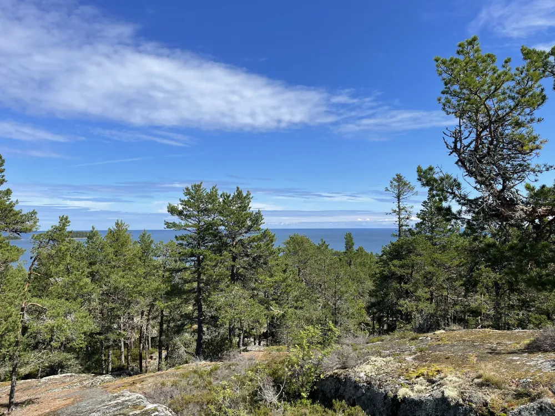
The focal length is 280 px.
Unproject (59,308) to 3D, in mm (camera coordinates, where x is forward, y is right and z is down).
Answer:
(15102, -11932, 5504)

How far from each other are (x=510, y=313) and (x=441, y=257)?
500 cm

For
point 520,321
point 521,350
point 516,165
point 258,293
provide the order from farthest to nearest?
point 258,293, point 520,321, point 516,165, point 521,350

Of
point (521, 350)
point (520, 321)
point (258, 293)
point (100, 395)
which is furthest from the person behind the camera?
point (258, 293)

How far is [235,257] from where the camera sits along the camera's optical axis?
22.2 metres

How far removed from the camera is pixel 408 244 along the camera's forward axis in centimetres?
2239

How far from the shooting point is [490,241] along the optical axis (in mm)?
9766

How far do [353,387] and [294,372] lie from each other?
1.96 meters

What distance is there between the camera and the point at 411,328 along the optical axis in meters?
17.7

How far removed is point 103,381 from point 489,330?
61.8ft

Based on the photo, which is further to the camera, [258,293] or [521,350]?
[258,293]

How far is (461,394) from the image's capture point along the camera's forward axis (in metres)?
5.20

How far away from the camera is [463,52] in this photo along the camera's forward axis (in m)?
8.11

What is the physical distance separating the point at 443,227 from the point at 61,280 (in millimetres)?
28832

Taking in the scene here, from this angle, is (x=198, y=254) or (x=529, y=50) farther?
(x=198, y=254)

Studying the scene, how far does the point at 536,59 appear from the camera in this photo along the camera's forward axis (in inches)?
299

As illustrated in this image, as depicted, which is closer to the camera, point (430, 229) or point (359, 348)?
point (359, 348)

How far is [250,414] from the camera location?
7031 mm

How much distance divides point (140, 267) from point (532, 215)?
29.4 m

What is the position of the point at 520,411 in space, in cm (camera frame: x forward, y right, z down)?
(446, 392, 328)

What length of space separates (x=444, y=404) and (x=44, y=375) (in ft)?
118

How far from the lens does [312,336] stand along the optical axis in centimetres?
806

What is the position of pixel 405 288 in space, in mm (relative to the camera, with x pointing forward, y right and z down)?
(21297, 9900, 6179)
